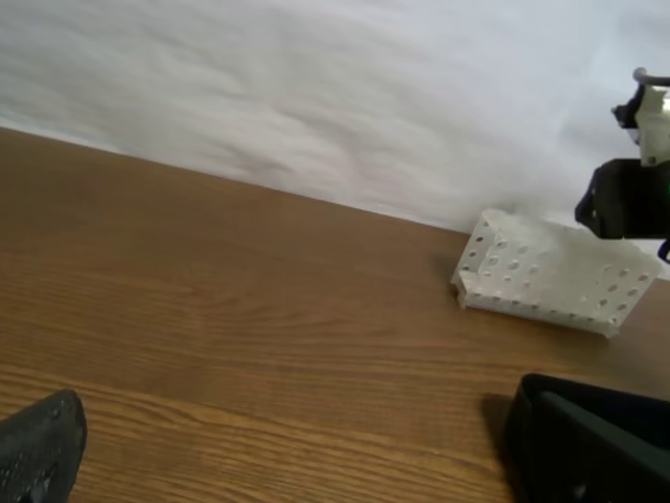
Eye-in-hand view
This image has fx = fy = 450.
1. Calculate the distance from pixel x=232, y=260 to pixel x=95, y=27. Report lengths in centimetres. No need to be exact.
34
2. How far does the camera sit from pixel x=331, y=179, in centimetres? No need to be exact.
63
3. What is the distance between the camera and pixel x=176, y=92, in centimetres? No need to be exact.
57
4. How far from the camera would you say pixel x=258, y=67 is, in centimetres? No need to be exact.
55
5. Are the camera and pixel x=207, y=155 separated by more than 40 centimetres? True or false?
True.
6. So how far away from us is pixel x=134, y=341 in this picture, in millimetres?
333
